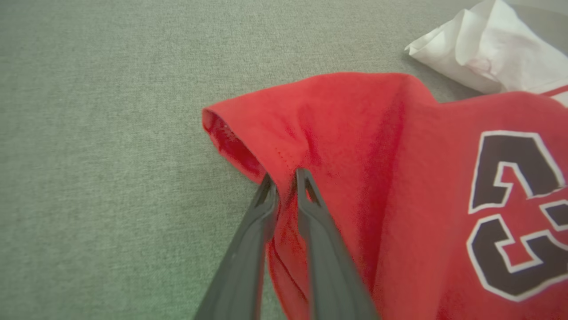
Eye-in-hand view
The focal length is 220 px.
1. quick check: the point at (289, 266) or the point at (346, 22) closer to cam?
the point at (289, 266)
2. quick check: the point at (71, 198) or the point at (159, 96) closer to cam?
the point at (71, 198)
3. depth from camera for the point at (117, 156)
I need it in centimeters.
approximately 11.4cm
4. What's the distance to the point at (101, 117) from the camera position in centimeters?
approximately 12.1cm
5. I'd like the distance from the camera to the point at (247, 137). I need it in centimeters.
approximately 10.2cm
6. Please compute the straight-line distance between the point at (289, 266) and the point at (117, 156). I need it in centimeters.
approximately 11.0cm
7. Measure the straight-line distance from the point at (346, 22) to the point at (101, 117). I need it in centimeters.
approximately 20.6cm
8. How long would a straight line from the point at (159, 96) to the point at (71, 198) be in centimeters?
approximately 7.3cm
